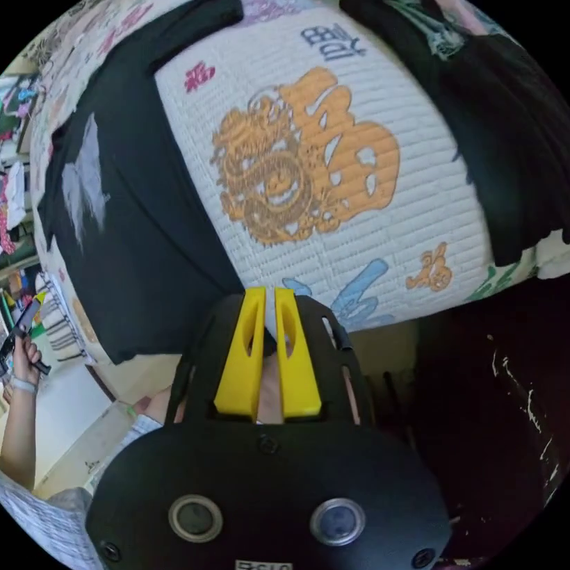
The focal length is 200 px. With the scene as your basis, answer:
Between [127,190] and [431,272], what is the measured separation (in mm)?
329

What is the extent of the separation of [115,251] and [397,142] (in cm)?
33.8

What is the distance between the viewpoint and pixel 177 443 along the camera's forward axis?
0.038 metres

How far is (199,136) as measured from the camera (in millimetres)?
139

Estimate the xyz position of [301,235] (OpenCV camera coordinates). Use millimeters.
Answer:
(13, -40, 156)

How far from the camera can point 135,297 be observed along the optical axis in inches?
8.76

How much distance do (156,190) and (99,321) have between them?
0.310 metres

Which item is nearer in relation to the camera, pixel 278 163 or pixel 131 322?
pixel 278 163

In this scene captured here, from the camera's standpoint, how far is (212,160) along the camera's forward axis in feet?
0.482

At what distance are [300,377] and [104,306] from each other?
37.1 cm

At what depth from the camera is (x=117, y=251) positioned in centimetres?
20.3

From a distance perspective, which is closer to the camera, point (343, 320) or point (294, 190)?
point (294, 190)

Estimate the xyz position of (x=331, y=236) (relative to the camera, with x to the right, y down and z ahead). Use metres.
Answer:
(0.037, -0.038, 0.151)

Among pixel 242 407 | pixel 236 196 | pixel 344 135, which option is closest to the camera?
pixel 242 407

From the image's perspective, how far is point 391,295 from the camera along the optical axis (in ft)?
0.534

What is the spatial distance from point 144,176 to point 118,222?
0.077m

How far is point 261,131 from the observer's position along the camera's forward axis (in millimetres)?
130

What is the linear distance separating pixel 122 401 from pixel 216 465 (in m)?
2.585

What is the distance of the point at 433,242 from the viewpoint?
137 millimetres

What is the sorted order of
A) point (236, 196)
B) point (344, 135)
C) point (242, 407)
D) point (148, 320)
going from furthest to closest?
point (148, 320) → point (236, 196) → point (344, 135) → point (242, 407)

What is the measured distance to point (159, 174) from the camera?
157 millimetres

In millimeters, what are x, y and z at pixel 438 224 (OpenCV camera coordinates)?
(128, -51, 130)
